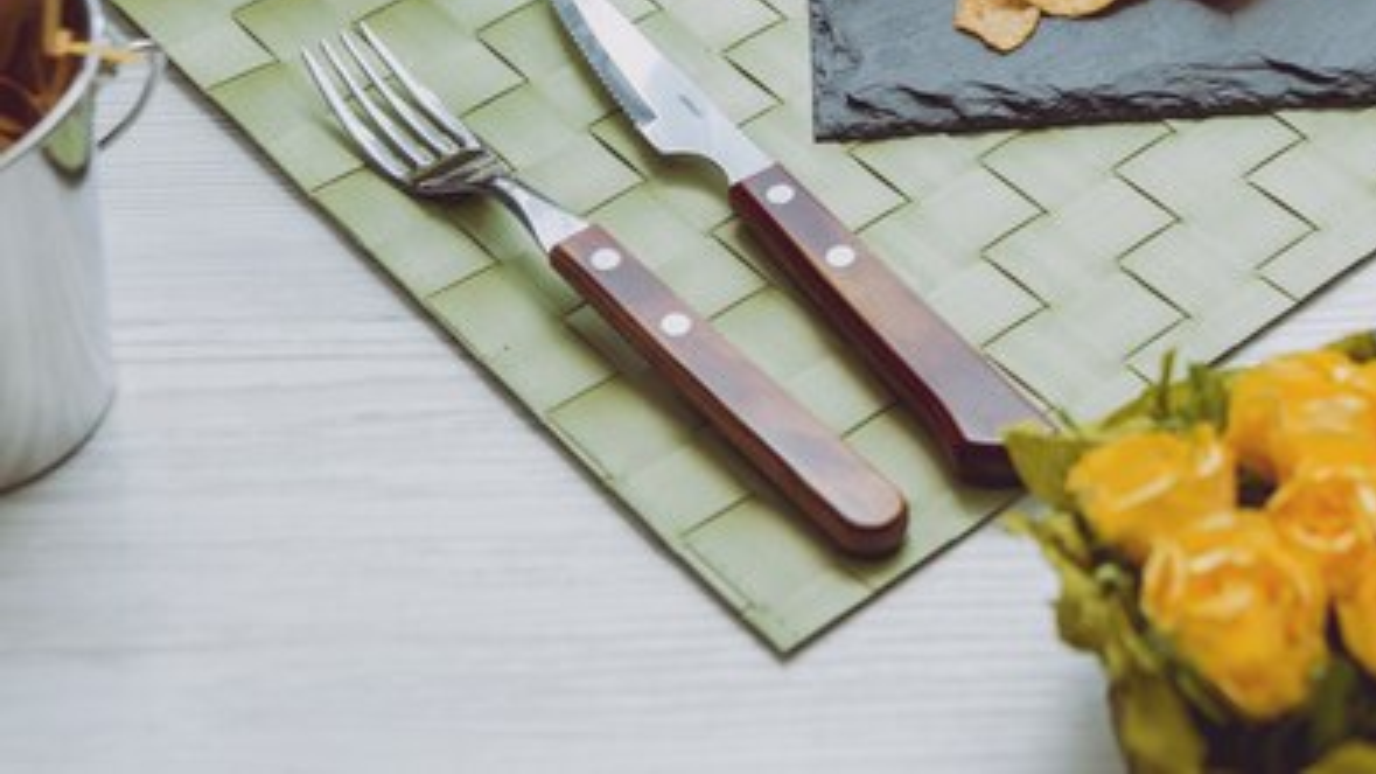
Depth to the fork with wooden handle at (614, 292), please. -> Approx. 94.9 cm.
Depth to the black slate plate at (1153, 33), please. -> Approx. 103.2 cm.
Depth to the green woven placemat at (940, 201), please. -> Approx. 99.6 cm.
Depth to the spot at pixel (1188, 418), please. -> Approx. 85.1 cm.
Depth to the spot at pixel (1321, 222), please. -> Approx. 98.9 cm.
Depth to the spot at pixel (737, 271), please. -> Approx. 97.8 cm.
